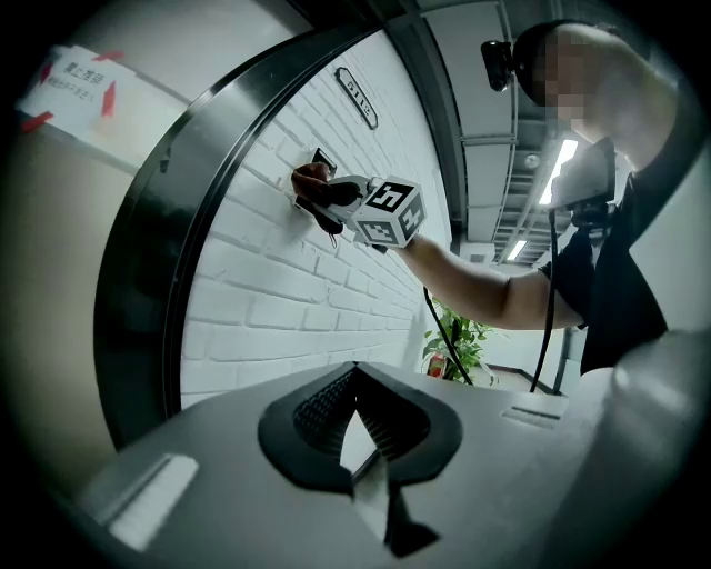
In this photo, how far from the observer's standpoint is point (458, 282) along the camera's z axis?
26.5cm

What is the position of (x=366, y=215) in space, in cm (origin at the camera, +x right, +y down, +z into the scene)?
(1.3, -9.0, 21.3)

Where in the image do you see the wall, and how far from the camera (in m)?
(290,301), 0.335 m

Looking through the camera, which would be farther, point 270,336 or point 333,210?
point 270,336

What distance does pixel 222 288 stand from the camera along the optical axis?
8.84 inches

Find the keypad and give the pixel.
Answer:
[323, 159]

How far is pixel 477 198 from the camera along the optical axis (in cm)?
213.4

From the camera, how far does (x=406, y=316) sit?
1.031 m

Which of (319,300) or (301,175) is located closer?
(301,175)

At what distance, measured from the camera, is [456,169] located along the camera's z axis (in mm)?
2076

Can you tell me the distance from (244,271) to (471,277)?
38.9 cm

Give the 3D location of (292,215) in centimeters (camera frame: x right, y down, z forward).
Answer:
(-12.9, -13.8, 31.6)

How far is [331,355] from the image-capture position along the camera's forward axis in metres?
0.462

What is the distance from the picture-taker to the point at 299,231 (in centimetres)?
33.6

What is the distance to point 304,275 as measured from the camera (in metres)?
0.361

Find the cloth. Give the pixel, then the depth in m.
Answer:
[312,179], 0.237 m

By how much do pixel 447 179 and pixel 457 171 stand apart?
9.18 inches

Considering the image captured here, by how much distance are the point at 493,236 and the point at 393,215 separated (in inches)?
158.62

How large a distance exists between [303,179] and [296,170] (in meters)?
0.033

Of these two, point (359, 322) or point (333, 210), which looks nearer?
point (333, 210)
